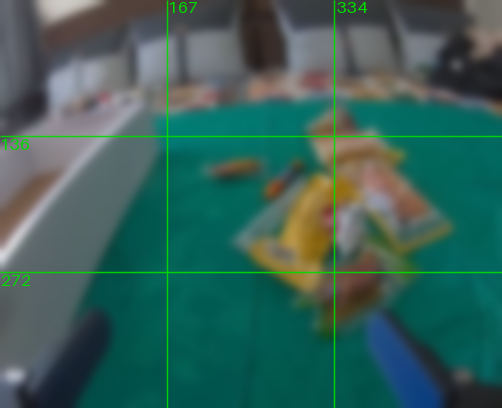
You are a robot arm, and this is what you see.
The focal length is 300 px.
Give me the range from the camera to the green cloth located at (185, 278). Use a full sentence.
The green cloth located at (185, 278) lies at roughly 11 inches from the camera.
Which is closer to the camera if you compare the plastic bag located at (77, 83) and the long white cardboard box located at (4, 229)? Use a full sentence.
Of the plastic bag located at (77, 83) and the long white cardboard box located at (4, 229), the camera is closer to the long white cardboard box.
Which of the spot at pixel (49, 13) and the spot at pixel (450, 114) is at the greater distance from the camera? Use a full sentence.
Checking the spot at pixel (49, 13) against the spot at pixel (450, 114), the farther from the camera turns out to be the spot at pixel (49, 13).
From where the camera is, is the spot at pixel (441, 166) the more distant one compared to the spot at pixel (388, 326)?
yes
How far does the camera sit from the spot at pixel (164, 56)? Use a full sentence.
The picture puts the spot at pixel (164, 56) at a depth of 50 inches.
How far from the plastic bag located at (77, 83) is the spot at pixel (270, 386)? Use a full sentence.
The spot at pixel (270, 386) and the plastic bag located at (77, 83) are 63 inches apart.
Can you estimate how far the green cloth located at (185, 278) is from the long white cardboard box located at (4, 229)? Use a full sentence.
Going straight from the long white cardboard box located at (4, 229) to the green cloth located at (185, 278) covers 14 inches.
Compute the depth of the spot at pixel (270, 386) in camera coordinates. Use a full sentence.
The range from the camera to the spot at pixel (270, 386) is 7 inches.
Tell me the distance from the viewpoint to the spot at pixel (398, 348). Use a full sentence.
The spot at pixel (398, 348) is at a depth of 3 inches.
